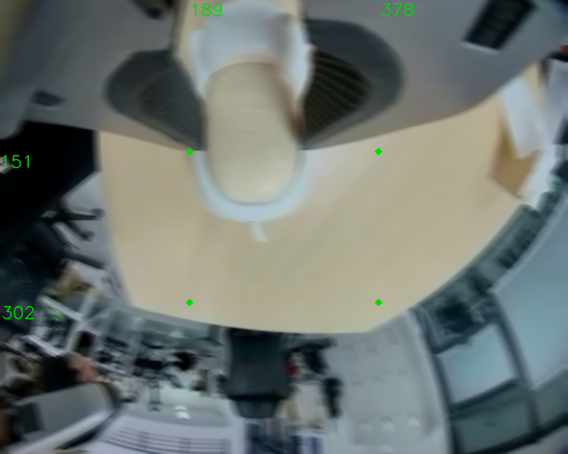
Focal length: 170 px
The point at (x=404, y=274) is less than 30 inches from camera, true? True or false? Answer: True
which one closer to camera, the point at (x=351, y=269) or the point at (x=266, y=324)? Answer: point at (x=351, y=269)
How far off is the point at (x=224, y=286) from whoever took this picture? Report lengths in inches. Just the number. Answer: 12.2
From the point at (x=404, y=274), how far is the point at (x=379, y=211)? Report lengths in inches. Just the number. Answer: 10.2
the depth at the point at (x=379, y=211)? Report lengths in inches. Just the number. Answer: 9.4
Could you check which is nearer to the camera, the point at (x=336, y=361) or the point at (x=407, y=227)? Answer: point at (x=407, y=227)
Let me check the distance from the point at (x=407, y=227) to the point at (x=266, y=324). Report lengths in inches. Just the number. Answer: 17.3
